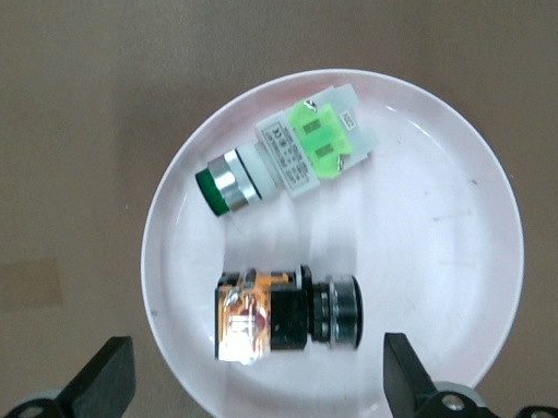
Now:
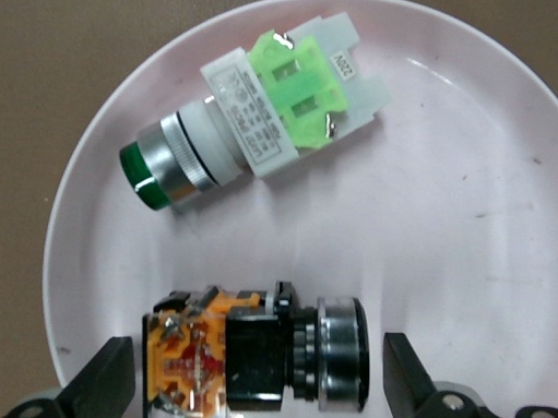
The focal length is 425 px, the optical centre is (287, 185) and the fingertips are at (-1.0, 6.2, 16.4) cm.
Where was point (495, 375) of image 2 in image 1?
[442, 328]
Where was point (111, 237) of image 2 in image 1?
[181, 233]
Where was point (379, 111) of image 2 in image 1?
[371, 151]
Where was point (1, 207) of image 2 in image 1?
[95, 212]
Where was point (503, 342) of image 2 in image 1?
[449, 305]
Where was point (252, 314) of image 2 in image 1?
[287, 287]
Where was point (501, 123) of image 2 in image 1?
[452, 156]
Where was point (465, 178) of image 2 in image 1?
[427, 193]
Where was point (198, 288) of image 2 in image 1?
[241, 270]
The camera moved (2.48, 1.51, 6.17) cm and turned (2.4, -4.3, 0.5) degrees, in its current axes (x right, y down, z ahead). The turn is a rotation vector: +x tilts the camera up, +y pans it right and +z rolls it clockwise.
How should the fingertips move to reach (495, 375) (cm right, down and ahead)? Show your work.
In image 1: (442, 328)
Lens distortion: small
Corrected for the turn = (442, 328) rotated by (-2.4, 4.3, -0.5) degrees = (483, 351)
Shift in y = 351 − 375 = -24 px
Pixels from centre = 351 − 185 = 166 px
Depth = (focal length × move down − pixels from centre × move ahead) ÷ shift = (425 × 1.51 − 166 × 6.17) ÷ (-24) = (641.75 − 1024.22) ÷ (-24) = -382.47 ÷ (-24) = 15.9 cm
Right of the camera ≈ 7.8 cm
Down from the camera ≈ 7.2 cm
From the fingertips = (right, down, depth) − fingertips = (7.8, 7.2, 15.9) − (-1.0, 6.2, 16.4) = (8.8, 1.0, -0.5) cm
Between the fingers? no
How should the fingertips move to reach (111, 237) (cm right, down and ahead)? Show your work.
In image 1: (181, 233)
Lens distortion: small
Corrected for the turn = (181, 233) rotated by (-2.4, 4.3, -0.5) degrees = (214, 251)
Shift in x = 214 − 111 = 103 px
Pixels from centre = 214 − 287 = -73 px
Depth = (focal length × move right − pixels from centre × move ahead) ÷ shift = (425 × 2.48 − (-73) × 6.17) ÷ 103 = (1054 − (-450.41)) ÷ 103 = 1504.41 ÷ 103 = 14.6 cm
Right of the camera = (x − centre x) × depth ÷ focal length = (111 − 287) × 14.6 ÷ 425 = -6.0 cm
Down from the camera = (y − centre y) × depth ÷ focal length = (237 − 185) × 14.6 ÷ 425 = 1.8 cm
From the fingertips = (right, down, depth) − fingertips = (-6.0, 1.8, 14.6) − (-1.0, 6.2, 16.4) = (-5.0, -4.4, -1.8) cm
Between the fingers? no
